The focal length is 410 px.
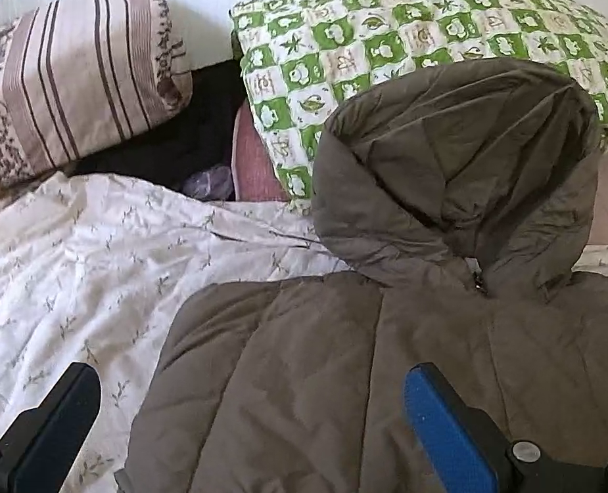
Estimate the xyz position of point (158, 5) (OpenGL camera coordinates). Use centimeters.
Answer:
(-18.5, 32.7, -44.8)

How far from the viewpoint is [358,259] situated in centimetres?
37.7

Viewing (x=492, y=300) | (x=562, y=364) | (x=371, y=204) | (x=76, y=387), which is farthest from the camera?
(x=371, y=204)

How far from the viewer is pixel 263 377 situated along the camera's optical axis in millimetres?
201

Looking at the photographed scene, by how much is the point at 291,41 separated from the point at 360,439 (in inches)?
16.18

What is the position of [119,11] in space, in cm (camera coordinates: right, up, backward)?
(-23.4, 31.7, -43.0)

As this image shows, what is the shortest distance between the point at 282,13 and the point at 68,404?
49.3 cm

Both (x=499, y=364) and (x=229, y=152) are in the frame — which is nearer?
(x=499, y=364)

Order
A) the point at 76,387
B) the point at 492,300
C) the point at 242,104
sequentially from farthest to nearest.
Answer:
the point at 242,104 > the point at 492,300 > the point at 76,387

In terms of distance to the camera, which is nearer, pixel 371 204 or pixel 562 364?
pixel 562 364

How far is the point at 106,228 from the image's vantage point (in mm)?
442

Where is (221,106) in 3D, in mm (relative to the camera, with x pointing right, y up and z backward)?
(-116, 205, -557)

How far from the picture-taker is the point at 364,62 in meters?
0.407

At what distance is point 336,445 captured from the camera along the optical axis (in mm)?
161

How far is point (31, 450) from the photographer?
0.205ft

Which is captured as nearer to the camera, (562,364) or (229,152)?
(562,364)

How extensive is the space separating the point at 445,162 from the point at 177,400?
277 mm

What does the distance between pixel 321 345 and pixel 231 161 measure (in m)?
0.399

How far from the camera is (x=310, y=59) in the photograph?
414 millimetres

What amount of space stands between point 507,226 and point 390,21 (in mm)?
255

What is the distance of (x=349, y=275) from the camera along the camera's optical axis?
37.2 cm

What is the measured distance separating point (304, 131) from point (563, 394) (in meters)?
0.341

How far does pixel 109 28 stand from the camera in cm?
40.9
